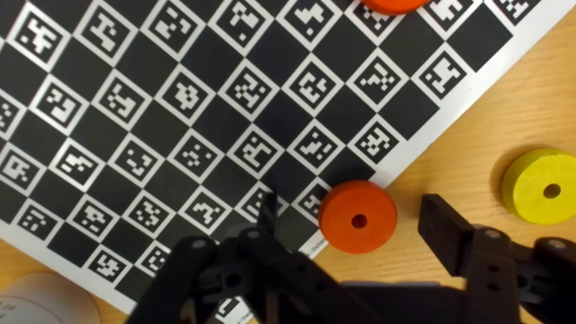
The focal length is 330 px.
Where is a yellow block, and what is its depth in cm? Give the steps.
Pixel: (542, 191)
Edge pixels: (537, 149), (537, 223)
Apparent span = 223 − 149 = 74 px
Physical span ≈ 3.6 cm
Distance = focal length × physical span ÷ apparent span = 330 × 3.6 ÷ 74 = 16.1 cm
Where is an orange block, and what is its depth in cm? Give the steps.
Pixel: (342, 231)
Edge pixels: (318, 220), (396, 214)
Apparent span = √((396 − 318)² + (220 − 214)²) = 78 px
Physical span ≈ 3.6 cm
Distance = focal length × physical span ÷ apparent span = 330 × 3.6 ÷ 78 = 15.2 cm
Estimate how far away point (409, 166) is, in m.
0.163
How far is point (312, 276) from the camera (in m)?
0.090
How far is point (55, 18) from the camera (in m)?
0.135
